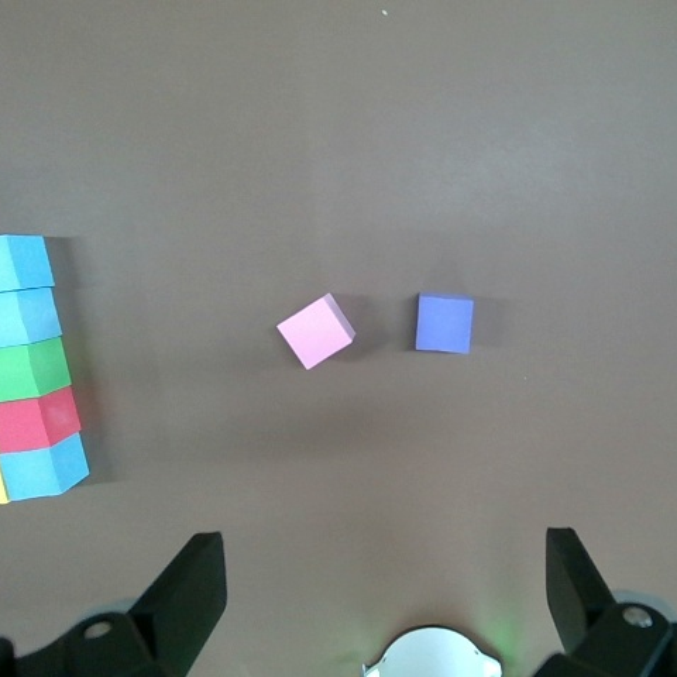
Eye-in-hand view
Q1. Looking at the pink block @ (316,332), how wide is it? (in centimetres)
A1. 6.7

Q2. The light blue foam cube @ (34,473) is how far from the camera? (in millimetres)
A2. 626

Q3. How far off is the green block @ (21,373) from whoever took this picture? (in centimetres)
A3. 60.6

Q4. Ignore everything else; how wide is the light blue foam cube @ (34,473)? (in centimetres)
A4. 5.7

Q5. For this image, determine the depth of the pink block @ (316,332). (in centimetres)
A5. 60.3

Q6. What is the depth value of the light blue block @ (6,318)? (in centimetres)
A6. 59.9

